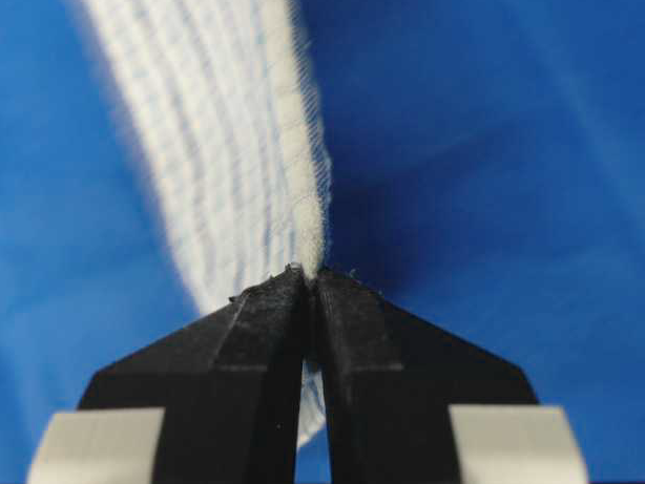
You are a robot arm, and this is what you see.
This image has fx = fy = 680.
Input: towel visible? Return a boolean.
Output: true
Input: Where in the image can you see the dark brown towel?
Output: not in frame
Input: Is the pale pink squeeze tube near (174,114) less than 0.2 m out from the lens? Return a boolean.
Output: not in this picture
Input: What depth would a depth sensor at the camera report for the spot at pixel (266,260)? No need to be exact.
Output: 0.29 m
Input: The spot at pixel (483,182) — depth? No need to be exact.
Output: 0.29 m
